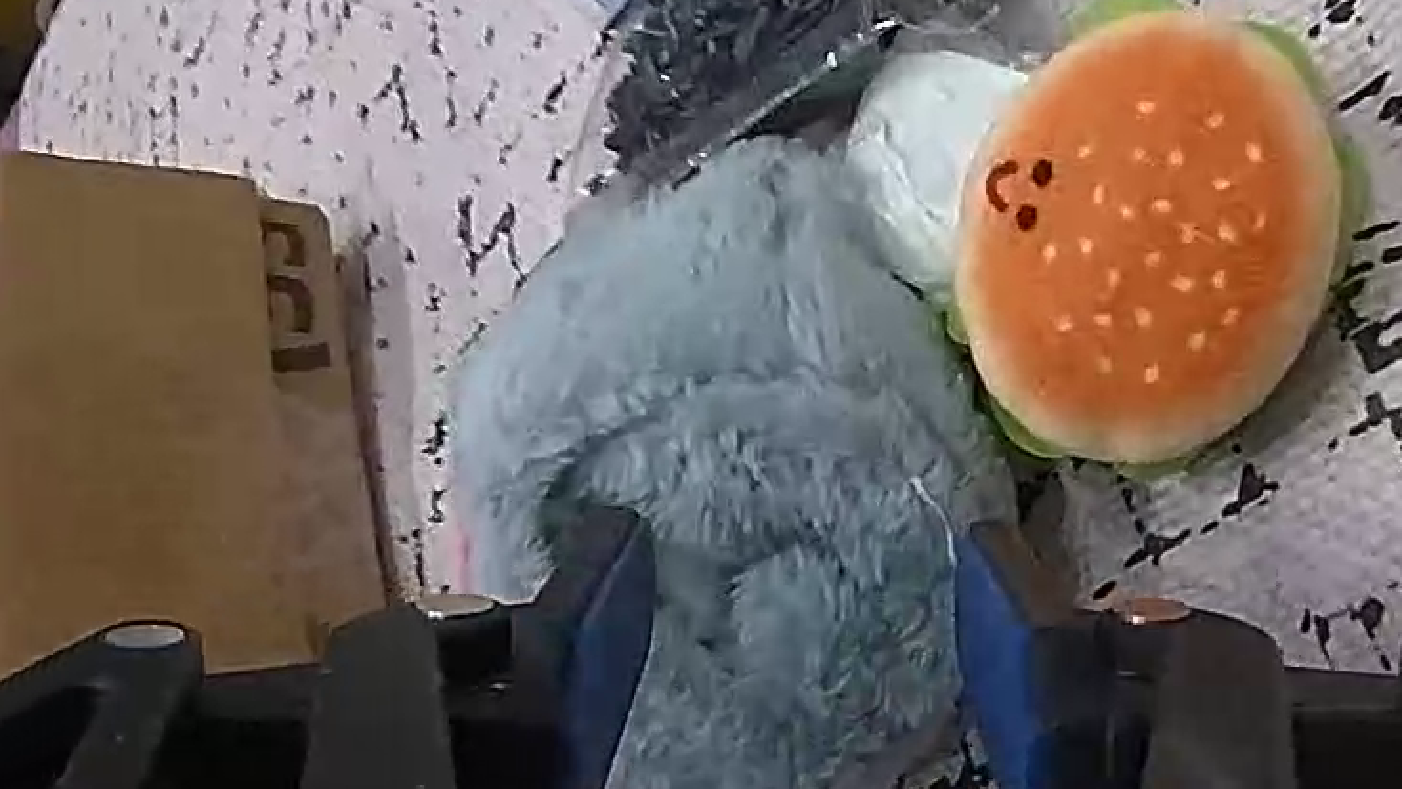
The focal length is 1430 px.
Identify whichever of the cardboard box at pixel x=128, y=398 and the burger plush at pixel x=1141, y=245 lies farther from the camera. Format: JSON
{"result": "cardboard box"}

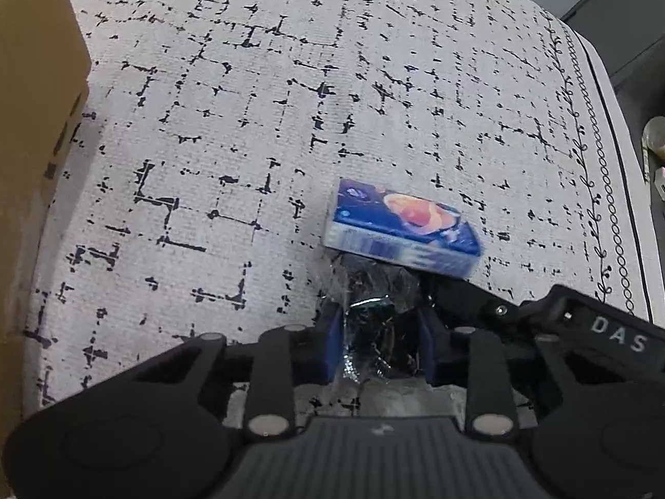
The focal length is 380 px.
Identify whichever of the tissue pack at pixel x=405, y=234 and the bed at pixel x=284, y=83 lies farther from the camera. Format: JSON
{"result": "bed"}

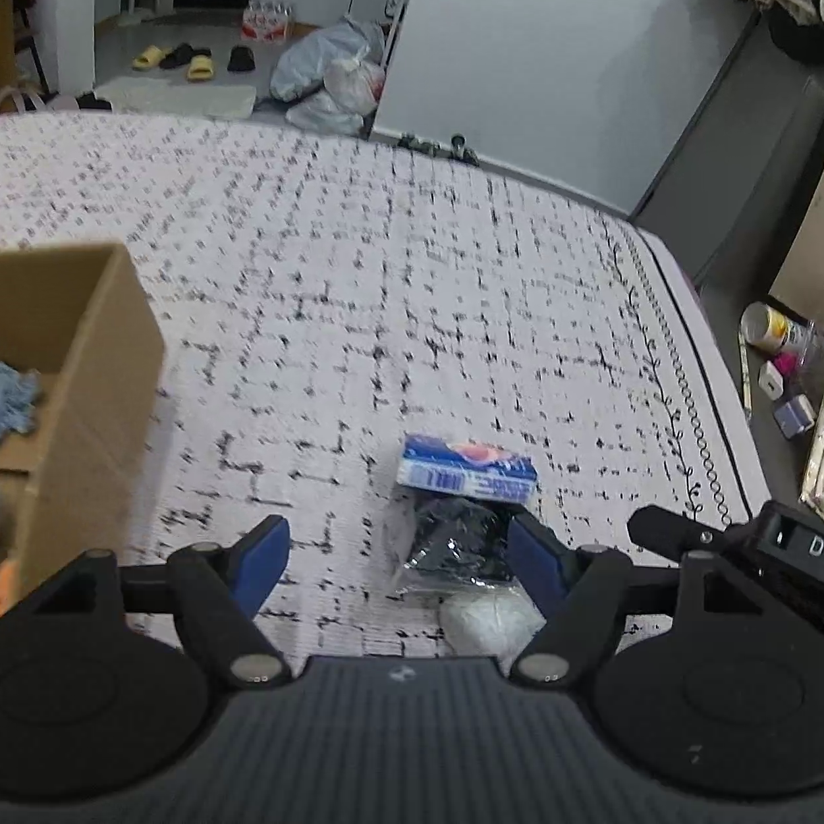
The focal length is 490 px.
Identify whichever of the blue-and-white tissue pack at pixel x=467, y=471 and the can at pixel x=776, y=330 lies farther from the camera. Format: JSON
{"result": "can"}

